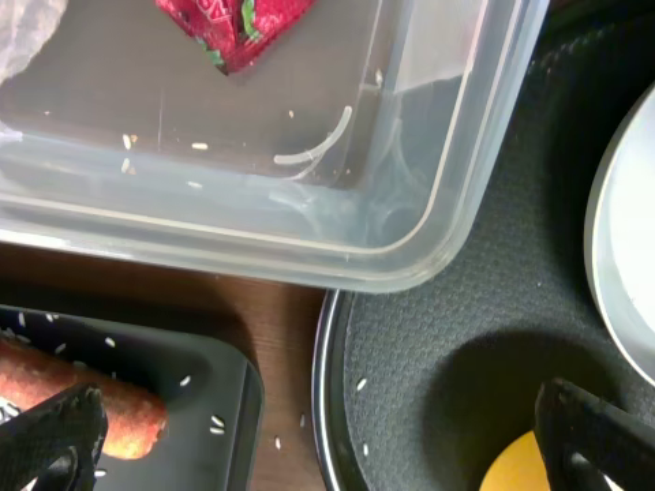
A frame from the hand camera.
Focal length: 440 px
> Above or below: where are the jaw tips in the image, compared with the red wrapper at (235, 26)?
below
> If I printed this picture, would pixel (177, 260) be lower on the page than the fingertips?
no
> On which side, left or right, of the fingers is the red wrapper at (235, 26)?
left
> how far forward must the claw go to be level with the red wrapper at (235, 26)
11.4 cm
